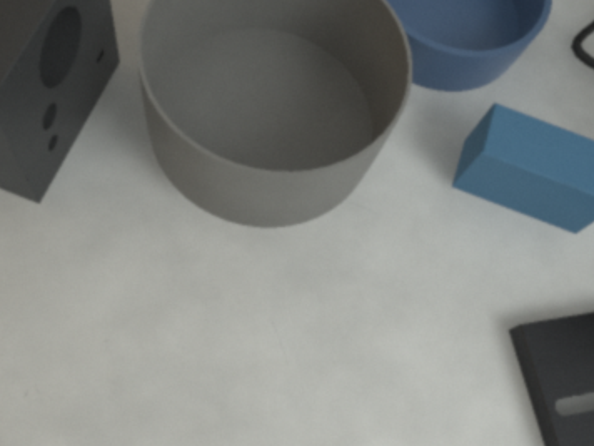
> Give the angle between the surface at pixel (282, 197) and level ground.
89°
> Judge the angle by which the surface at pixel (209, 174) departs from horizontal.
89°
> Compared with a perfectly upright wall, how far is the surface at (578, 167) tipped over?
90°
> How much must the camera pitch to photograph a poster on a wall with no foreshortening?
66°
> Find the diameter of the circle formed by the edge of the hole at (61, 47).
4.2 centimeters
